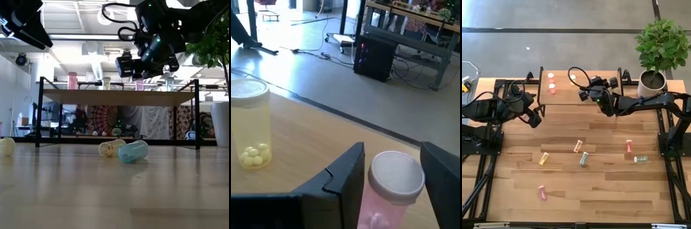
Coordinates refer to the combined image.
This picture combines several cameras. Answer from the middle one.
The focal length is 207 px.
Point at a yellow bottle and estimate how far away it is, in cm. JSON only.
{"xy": [246, 123], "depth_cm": 12.9}
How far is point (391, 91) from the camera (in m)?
2.595
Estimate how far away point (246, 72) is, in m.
2.139
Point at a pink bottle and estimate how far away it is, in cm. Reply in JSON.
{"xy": [387, 187], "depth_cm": 8.9}
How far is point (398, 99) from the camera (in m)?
2.478
